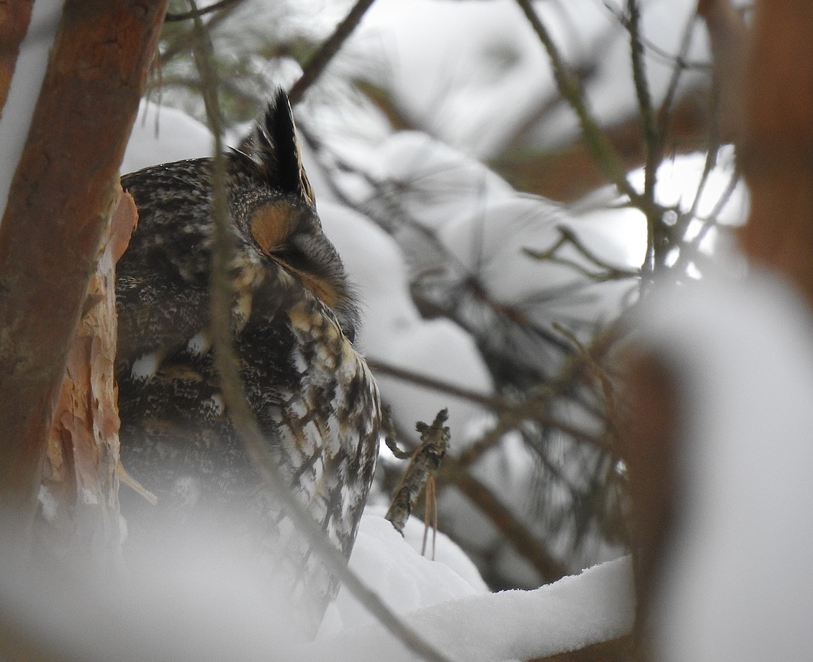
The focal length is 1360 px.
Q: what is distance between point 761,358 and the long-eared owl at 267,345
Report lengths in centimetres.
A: 28.2 centimetres
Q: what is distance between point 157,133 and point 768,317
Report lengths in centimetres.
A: 45.4 centimetres
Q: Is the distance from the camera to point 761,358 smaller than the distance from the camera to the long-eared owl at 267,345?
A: yep
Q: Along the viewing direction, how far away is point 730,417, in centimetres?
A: 32.7 centimetres
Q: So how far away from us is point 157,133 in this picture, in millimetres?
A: 711 millimetres
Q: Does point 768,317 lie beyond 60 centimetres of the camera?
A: nope
